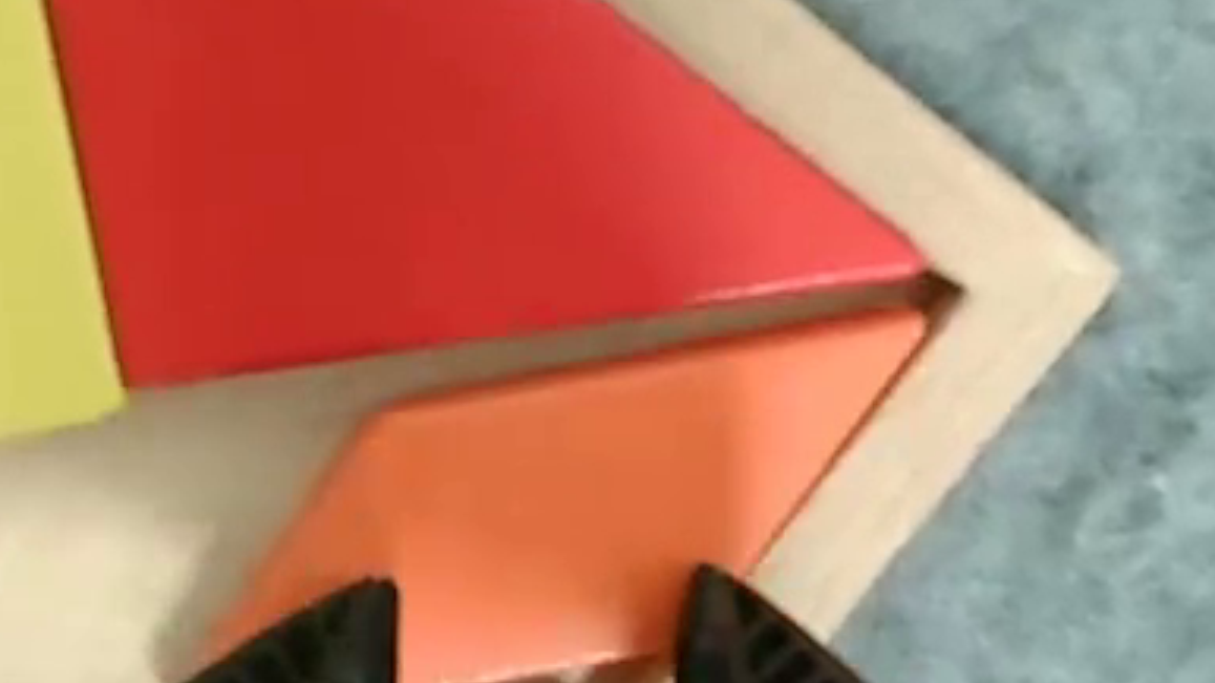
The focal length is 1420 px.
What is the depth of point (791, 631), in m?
0.11
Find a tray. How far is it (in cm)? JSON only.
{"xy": [993, 281], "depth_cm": 11.9}
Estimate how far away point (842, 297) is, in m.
0.12
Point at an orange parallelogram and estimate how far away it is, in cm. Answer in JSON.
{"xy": [596, 486], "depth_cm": 12.5}
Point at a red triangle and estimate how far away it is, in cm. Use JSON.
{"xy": [360, 77], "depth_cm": 11.6}
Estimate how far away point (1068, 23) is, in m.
0.12
